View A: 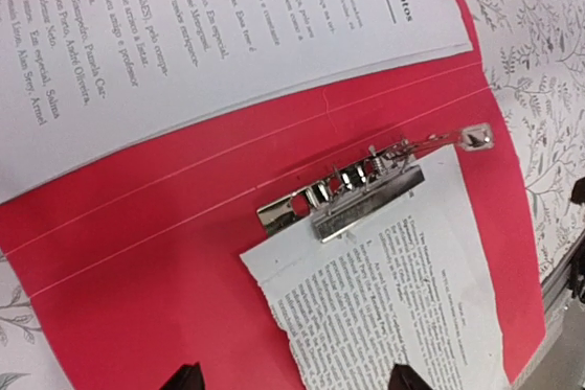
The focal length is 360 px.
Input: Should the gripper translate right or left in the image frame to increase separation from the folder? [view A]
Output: right
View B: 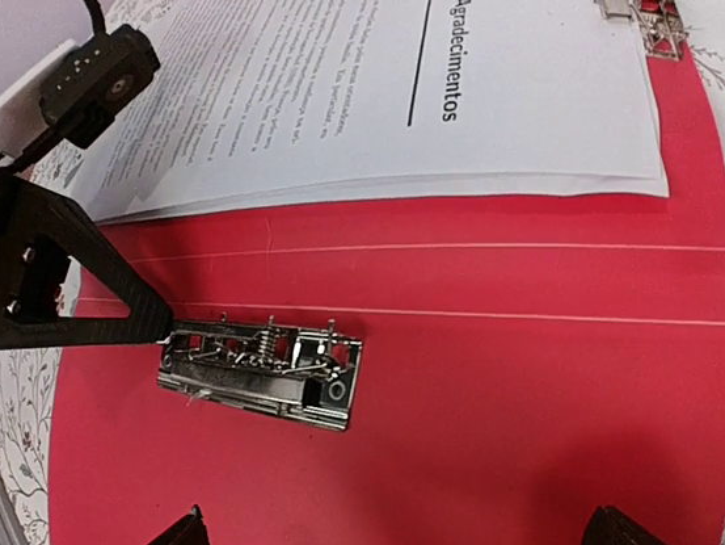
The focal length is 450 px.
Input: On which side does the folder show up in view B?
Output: right
